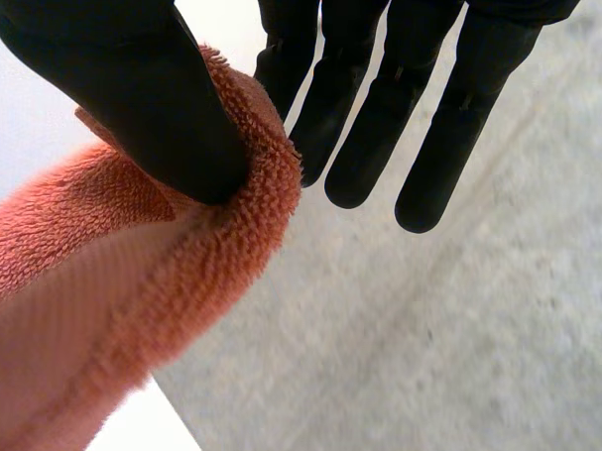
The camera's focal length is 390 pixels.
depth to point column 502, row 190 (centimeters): 64.2
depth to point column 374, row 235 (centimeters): 72.0
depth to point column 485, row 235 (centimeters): 63.4
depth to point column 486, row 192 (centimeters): 65.3
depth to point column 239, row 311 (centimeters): 79.3
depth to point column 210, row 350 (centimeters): 79.1
